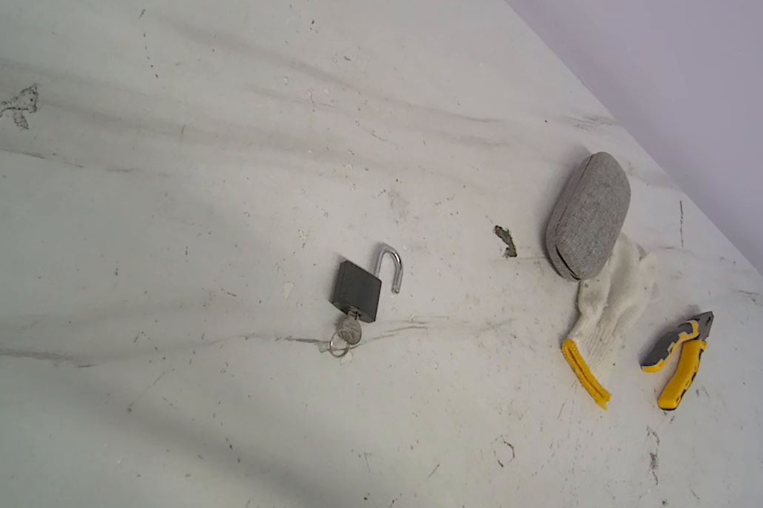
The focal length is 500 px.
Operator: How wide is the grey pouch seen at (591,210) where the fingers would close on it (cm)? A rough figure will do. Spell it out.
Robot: Seven centimetres
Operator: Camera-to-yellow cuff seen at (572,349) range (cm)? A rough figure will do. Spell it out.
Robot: Forty-four centimetres
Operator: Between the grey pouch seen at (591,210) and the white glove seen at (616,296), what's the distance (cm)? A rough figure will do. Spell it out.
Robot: Nine centimetres
